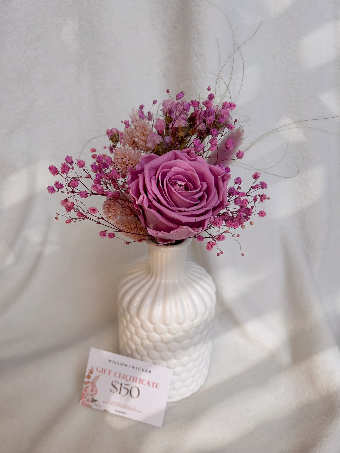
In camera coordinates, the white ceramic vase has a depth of 56.2 centimetres.
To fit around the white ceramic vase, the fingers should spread 9.8 centimetres.
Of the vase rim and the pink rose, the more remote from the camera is the vase rim.
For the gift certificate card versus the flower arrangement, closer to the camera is the flower arrangement.
